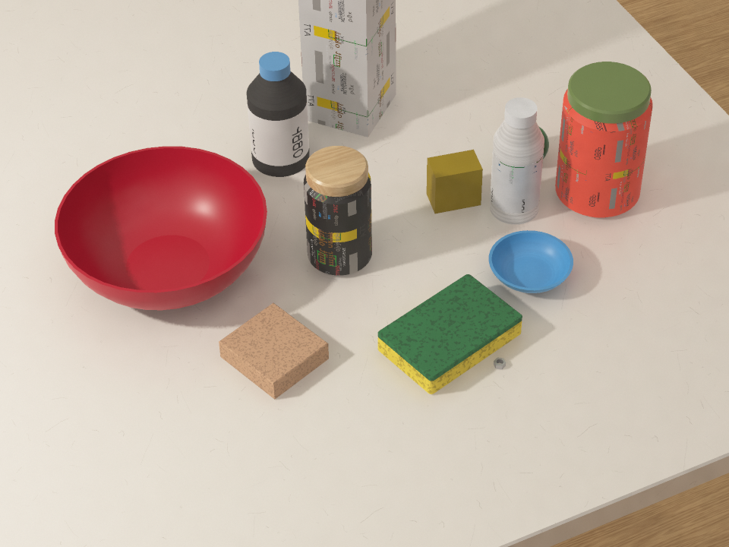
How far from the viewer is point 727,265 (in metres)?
1.565

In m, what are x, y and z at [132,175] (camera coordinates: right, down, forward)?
(-0.226, -0.095, 1.599)

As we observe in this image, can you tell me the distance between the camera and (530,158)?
1.549 metres

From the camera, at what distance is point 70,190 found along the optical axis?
1.552m

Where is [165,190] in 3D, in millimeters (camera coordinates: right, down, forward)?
(-195, -81, 1609)

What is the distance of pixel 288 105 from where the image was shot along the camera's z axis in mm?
1600

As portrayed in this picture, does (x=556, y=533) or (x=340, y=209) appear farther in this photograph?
(x=340, y=209)

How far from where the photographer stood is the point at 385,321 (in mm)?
1520

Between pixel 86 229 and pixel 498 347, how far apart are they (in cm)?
41.0

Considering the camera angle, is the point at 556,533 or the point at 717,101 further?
the point at 717,101

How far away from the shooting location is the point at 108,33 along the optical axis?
183.2cm

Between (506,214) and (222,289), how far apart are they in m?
0.296

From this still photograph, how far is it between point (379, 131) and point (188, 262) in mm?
266

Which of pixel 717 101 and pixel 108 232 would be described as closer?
pixel 108 232

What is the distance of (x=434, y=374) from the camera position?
144.1cm

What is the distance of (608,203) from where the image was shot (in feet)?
5.220

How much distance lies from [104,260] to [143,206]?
75 mm

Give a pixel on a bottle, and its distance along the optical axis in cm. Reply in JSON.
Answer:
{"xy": [517, 164], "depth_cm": 155.2}

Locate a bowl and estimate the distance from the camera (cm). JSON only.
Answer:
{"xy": [531, 261], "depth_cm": 156.6}
